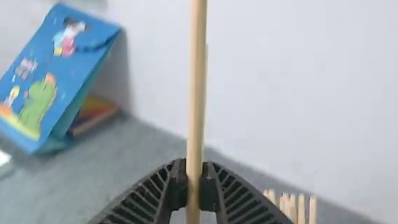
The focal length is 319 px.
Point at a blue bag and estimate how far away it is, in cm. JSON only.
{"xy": [45, 86], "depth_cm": 54.5}
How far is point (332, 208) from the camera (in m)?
0.467
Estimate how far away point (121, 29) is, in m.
0.565
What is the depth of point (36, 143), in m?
0.516
